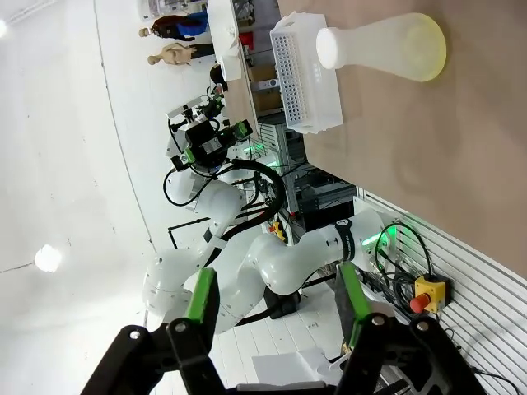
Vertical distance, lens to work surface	34 centimetres
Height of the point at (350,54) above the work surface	16 centimetres
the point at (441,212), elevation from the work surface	0 centimetres
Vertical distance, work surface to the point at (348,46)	16 centimetres
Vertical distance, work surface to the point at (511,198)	0 centimetres
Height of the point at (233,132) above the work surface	27 centimetres
